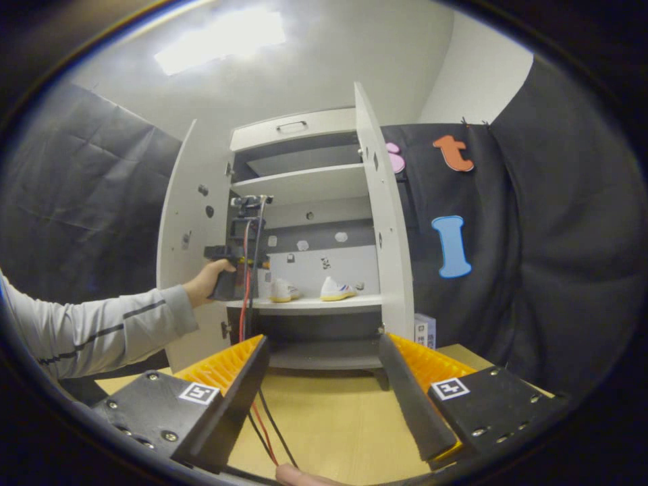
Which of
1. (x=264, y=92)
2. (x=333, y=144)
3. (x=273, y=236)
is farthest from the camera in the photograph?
(x=264, y=92)

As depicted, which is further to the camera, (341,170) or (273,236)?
(273,236)

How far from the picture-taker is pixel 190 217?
483 mm

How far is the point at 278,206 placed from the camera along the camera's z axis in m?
0.937

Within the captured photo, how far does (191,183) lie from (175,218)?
12.8 centimetres

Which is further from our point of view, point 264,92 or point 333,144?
point 264,92

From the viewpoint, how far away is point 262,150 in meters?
0.724

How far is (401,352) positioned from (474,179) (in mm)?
1171

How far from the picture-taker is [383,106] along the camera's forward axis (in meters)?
2.002

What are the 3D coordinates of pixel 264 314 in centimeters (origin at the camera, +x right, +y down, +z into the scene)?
(-24.3, 32.9, 81.3)

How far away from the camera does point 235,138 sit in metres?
0.718

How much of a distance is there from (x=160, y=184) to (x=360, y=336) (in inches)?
45.78

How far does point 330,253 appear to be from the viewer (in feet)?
2.871

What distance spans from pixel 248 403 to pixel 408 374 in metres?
0.087

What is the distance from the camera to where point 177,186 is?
0.434 m

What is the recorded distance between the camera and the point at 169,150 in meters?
0.818

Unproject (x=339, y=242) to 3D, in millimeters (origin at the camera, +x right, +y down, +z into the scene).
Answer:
(65, -2, 874)

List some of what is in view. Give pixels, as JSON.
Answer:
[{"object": "grey sleeve", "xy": [96, 327]}, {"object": "pale wooden bench", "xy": [333, 425]}]
